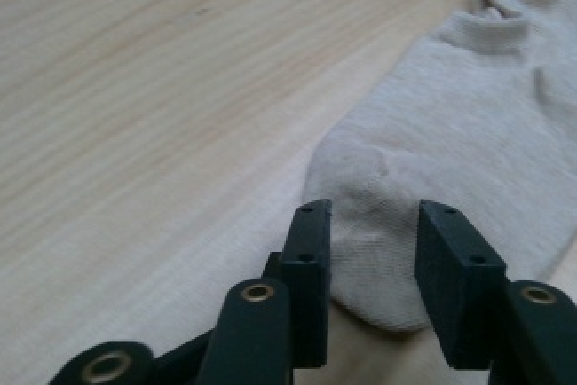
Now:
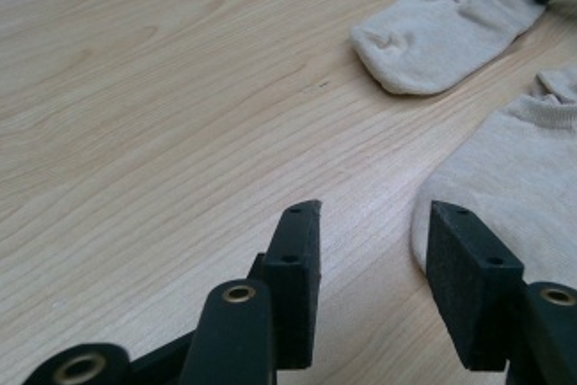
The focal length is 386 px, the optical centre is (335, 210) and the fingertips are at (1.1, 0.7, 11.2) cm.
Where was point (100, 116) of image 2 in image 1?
out of view
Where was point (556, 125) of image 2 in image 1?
[498, 49]
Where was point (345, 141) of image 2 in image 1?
[222, 84]
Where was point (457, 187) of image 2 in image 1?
[364, 142]
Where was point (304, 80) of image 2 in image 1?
[177, 8]
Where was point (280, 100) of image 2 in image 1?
[144, 35]
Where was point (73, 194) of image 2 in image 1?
out of view
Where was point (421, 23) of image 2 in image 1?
out of view
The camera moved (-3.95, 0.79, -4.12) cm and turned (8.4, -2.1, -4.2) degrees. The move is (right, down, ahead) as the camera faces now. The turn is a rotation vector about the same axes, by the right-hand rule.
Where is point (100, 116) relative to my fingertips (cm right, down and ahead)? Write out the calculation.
Match in image 1: out of view, so can't triangulate
Depth by eye ≈ 20.1 cm
Right of the camera ≈ -12.4 cm
Down from the camera ≈ -5.0 cm
Offset = (right, down, depth) - fingertips = (-12.4, -5.0, 20.1) - (1.1, 0.7, 11.2) = (-13.5, -5.7, 8.9) cm
If I closed now, would that point be between the fingertips? no
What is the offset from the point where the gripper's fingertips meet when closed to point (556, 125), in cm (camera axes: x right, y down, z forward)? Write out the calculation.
Match in image 1: (498, 49)
Lens distortion: small
With the camera's turn undone = (498, 49) rotated by (-8.4, 2.1, 4.2) degrees = (516, 122)
Disparity in x = 516 - 556 = -40 px
Pixels from centre = 516 - 335 = 181 px
Depth = (focal length * move right - pixels from centre * move ahead) / disparity = (386 * (-3.95) - 181 * (-4.12)) / (-40) = (-1524.7 - (-745.72)) / (-40) = -778.98 / (-40) = 19.5 cm
Right of the camera = (x - centre x) * depth / focal length = (556 - 335) * 19.5 / 386 = 11.2 cm
Down from the camera = (y - centre y) * depth / focal length = (125 - 210) * 19.5 / 386 = -4.3 cm
Offset = (right, down, depth) - fingertips = (11.2, -4.3, 19.5) - (1.1, 0.7, 11.2) = (10.1, -5.0, 8.3) cm
If I closed now, would that point be between the fingertips? no
